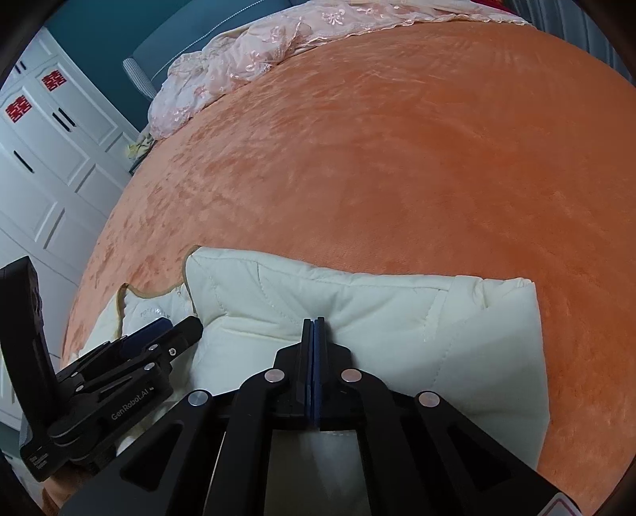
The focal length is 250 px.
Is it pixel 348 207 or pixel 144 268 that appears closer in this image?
pixel 348 207

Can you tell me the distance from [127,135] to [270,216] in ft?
6.350

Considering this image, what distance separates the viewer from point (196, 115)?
0.705m

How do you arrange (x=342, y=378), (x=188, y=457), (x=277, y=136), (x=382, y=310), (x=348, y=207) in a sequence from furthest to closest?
(x=277, y=136) > (x=348, y=207) > (x=382, y=310) > (x=342, y=378) > (x=188, y=457)

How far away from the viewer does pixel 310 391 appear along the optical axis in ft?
0.244

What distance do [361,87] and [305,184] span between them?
0.182 meters

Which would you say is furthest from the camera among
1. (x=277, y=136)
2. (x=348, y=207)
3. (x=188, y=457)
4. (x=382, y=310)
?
(x=277, y=136)

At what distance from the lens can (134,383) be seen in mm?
84

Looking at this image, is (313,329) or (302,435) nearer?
(302,435)

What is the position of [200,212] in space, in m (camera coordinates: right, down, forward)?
(-0.131, -0.061, 0.245)

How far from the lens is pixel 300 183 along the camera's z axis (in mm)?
187

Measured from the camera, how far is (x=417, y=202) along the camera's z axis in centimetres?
13.2

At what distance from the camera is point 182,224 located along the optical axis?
25.2cm

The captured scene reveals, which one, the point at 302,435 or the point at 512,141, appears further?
the point at 512,141

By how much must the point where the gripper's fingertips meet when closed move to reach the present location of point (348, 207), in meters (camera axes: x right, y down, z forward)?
(0.017, -0.075, 0.023)

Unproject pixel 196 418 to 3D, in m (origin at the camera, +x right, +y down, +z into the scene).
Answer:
(-0.035, 0.043, 0.053)

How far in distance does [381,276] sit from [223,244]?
0.138 meters

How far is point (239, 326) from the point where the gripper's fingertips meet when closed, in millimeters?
48

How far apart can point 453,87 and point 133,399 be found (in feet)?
1.167

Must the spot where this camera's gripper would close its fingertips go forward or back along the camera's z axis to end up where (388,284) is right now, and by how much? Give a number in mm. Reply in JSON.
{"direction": "back", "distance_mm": 24}

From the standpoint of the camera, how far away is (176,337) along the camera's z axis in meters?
0.134

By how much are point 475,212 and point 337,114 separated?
18.6 cm

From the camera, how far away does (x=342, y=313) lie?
0.372ft

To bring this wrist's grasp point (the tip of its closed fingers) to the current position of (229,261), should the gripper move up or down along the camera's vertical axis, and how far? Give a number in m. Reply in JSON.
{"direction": "up", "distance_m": 0.040}

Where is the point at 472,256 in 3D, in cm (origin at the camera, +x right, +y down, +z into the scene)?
(7.4, -0.5, 10.4)

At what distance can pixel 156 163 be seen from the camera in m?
0.593

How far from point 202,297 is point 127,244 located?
33.4 centimetres
